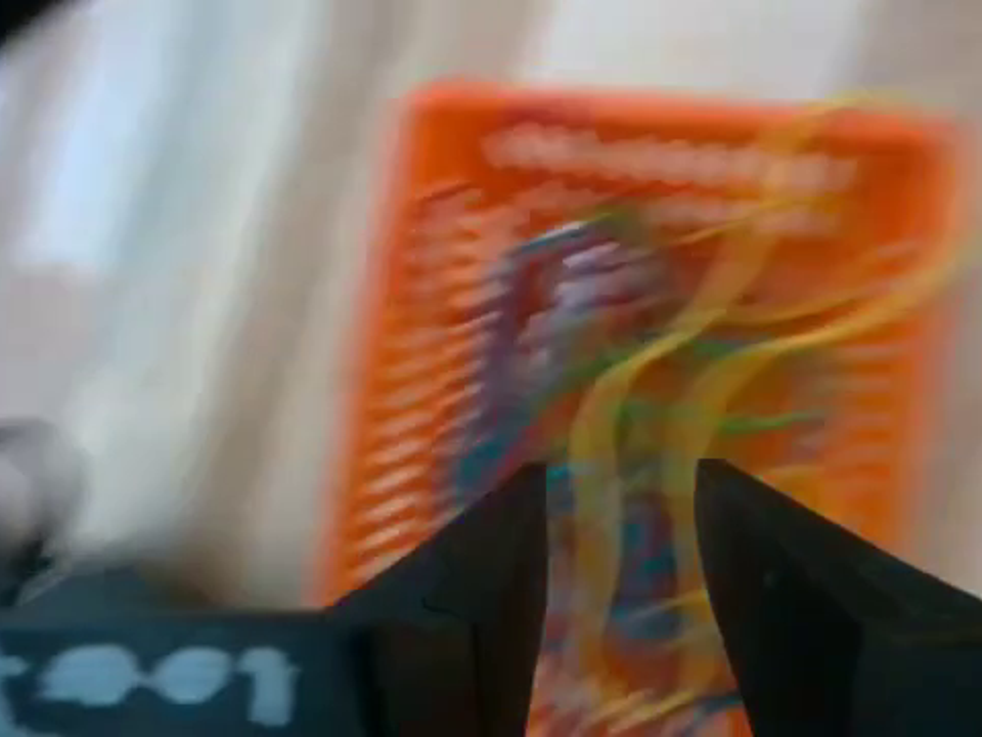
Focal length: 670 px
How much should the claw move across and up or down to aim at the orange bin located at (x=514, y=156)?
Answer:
0.023 m left and 0.051 m up.
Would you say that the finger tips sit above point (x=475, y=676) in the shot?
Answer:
Yes.
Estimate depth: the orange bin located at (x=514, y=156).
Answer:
It's 0.161 m away.
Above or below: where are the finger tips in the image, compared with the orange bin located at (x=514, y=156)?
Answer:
The finger tips appear below the orange bin located at (x=514, y=156) in the image.
